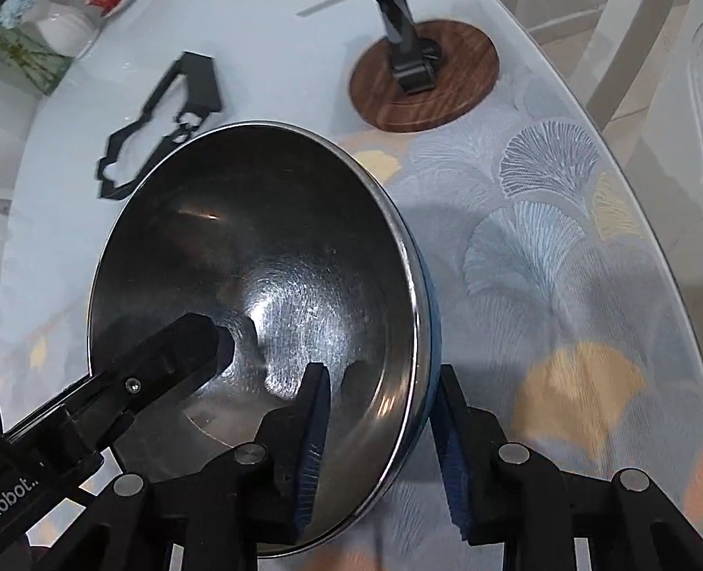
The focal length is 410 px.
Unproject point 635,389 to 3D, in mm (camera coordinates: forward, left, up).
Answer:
(128, -112, -43)

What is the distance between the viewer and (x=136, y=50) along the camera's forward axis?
0.42 meters

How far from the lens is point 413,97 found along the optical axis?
0.20 meters

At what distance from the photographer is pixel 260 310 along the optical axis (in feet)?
0.51

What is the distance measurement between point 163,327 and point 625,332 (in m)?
0.18

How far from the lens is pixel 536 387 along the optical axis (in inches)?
5.82

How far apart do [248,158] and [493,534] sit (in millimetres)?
123

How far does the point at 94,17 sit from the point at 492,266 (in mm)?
831

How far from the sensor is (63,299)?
34.7 centimetres

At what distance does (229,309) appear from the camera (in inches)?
6.03

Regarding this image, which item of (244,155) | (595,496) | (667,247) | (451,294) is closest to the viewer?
(595,496)

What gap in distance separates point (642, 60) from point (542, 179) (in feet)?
0.44

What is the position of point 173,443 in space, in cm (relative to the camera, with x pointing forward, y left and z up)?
(12.6, 6.4, -5.6)

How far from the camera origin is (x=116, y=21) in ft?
1.73

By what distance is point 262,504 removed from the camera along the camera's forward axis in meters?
0.07

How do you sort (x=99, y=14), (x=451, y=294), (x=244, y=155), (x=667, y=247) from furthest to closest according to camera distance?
1. (x=99, y=14)
2. (x=667, y=247)
3. (x=451, y=294)
4. (x=244, y=155)

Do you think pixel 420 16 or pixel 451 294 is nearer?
pixel 451 294

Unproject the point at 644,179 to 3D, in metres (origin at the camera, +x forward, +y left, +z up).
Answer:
(0.205, -0.189, 0.067)

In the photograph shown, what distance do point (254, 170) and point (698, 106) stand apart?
227 mm

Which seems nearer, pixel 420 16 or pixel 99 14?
pixel 420 16

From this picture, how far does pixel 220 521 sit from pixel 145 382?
0.07 metres

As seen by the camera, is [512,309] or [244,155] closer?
[244,155]

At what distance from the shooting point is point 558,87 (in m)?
0.17
